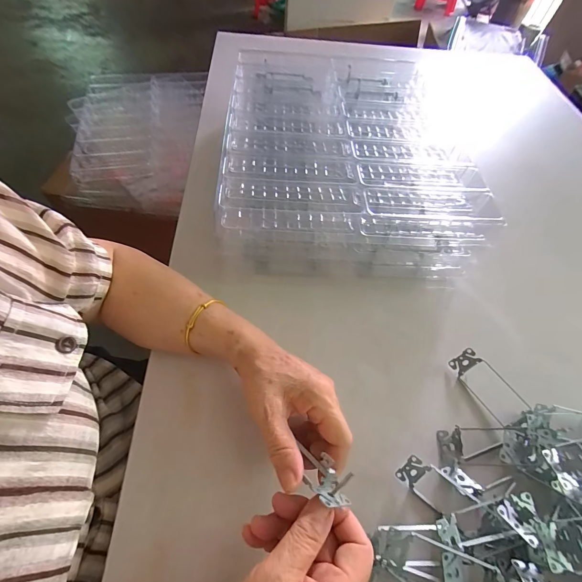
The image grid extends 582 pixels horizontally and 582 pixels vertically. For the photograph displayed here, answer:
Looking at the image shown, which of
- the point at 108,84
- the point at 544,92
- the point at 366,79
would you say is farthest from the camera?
the point at 108,84

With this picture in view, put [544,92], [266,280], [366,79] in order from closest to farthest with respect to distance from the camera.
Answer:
[266,280], [366,79], [544,92]

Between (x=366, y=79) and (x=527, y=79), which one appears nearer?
(x=366, y=79)

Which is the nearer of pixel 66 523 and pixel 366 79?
pixel 66 523

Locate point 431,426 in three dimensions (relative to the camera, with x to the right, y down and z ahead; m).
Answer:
(0.157, 0.152, 0.356)

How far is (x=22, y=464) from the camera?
0.195 metres

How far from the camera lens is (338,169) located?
1.460 feet

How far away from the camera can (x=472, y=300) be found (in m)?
0.462

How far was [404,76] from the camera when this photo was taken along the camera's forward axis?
58.2 centimetres

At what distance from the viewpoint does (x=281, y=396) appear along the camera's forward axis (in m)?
0.280

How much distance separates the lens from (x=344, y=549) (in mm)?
235

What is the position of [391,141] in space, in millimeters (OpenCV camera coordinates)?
(152, -228, 486)

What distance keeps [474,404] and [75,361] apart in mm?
402

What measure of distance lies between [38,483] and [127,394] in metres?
0.198

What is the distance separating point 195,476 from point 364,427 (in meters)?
0.185

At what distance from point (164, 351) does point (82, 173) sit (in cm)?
56.2

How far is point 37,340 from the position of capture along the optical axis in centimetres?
22.0

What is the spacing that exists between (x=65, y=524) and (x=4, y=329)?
134mm

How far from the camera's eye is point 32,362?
0.702ft

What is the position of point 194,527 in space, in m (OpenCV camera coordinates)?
(-0.091, 0.223, 0.300)

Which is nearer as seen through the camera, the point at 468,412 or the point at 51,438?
the point at 51,438

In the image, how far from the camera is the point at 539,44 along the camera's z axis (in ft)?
5.883

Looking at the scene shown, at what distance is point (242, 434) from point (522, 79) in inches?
41.59
